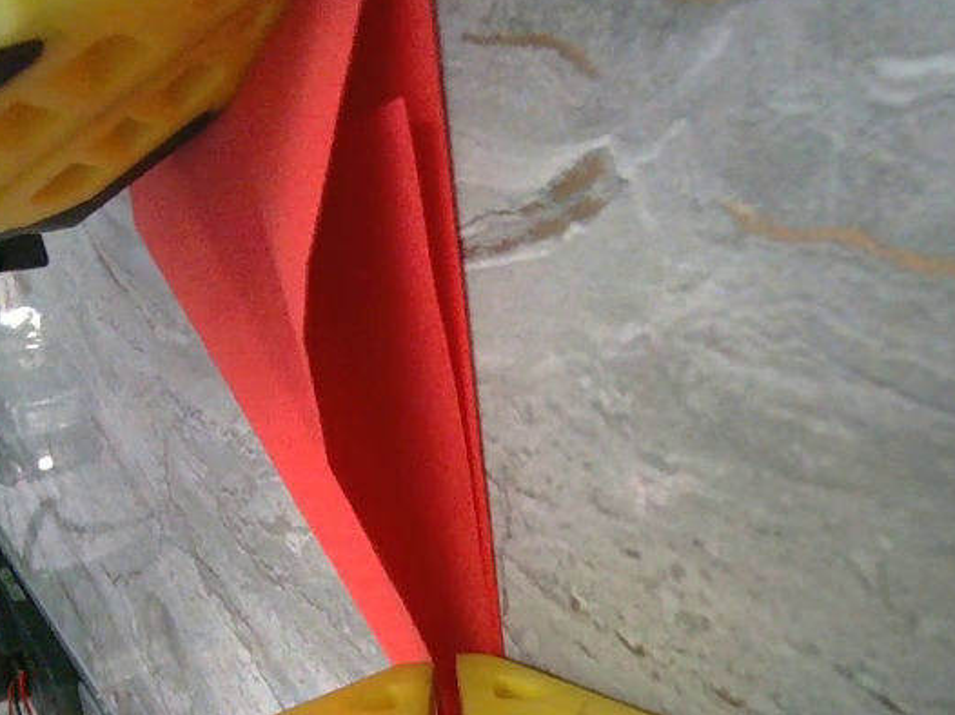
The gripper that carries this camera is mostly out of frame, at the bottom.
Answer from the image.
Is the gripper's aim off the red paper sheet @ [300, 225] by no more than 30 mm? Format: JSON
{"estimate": false}
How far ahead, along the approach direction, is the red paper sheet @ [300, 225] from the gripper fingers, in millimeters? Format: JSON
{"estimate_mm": 32}
